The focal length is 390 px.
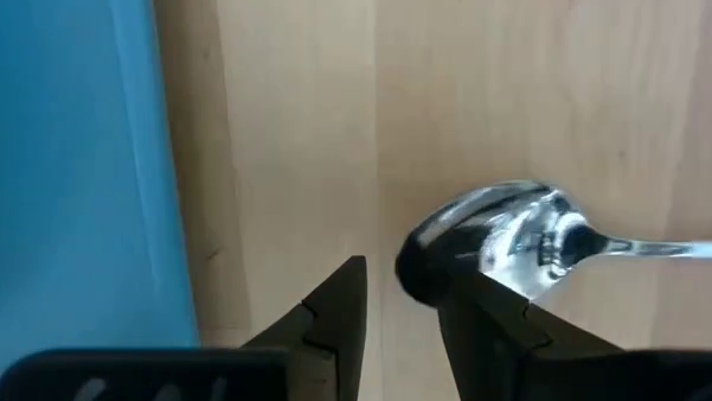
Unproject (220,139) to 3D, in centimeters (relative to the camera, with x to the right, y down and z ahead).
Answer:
(-4.2, -1.9, 11.9)

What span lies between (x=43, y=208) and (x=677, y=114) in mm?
201

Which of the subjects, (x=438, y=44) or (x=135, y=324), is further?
(x=135, y=324)

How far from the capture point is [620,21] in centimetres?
10.8

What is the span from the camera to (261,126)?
11.8 cm

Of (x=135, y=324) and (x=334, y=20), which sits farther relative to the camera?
(x=135, y=324)

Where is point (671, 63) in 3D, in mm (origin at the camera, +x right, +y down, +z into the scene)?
(92, -40, 109)

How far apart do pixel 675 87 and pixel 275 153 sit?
121mm

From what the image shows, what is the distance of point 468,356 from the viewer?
0.079 meters

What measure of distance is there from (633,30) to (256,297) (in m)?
0.142

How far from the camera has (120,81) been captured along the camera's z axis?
0.115 m

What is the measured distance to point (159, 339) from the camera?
0.435 feet

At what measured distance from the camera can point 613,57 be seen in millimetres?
110

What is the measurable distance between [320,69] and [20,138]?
0.318 feet

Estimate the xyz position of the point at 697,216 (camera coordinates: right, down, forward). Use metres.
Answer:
(0.108, 0.005, 0.118)

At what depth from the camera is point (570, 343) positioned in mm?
58

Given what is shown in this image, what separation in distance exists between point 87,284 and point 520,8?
0.163 metres

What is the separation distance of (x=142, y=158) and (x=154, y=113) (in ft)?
0.052

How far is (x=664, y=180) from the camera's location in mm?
116

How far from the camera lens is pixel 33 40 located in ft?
0.373
